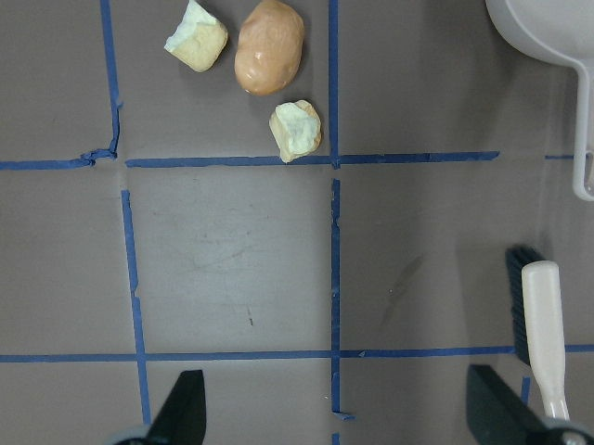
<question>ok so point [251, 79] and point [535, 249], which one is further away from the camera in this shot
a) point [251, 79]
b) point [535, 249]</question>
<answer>b) point [535, 249]</answer>
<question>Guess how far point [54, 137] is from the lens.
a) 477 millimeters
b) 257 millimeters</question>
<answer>a) 477 millimeters</answer>
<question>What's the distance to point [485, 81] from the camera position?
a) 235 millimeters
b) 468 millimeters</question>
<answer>b) 468 millimeters</answer>
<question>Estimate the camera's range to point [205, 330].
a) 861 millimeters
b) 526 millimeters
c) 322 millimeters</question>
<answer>b) 526 millimeters</answer>
